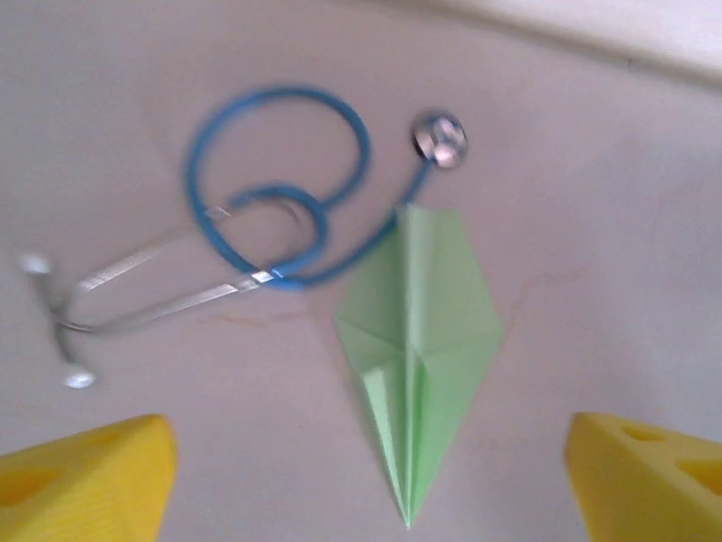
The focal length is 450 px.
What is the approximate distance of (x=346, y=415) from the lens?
11.28 inches

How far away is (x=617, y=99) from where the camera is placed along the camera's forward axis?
43.2 cm

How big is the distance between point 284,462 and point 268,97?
260mm

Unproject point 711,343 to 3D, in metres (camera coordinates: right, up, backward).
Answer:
(0.288, -0.059, -0.367)

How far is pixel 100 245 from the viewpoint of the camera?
28.5 centimetres

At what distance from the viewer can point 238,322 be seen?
0.951 ft

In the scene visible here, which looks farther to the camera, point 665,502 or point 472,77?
point 472,77

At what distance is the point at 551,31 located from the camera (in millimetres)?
446

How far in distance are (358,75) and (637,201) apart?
26.9 cm

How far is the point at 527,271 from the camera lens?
34.9 cm

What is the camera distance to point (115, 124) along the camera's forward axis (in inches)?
12.28

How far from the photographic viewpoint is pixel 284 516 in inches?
10.30

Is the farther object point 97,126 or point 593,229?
point 593,229

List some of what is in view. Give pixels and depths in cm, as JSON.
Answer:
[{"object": "blue stethoscope", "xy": [275, 183], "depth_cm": 31.6}, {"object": "plane", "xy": [417, 340], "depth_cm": 31.2}]

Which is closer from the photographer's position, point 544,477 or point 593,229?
point 544,477

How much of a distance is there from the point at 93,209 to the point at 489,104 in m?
0.323

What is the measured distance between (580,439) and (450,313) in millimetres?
237

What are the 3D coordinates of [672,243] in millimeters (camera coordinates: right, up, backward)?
(273, 24, -391)
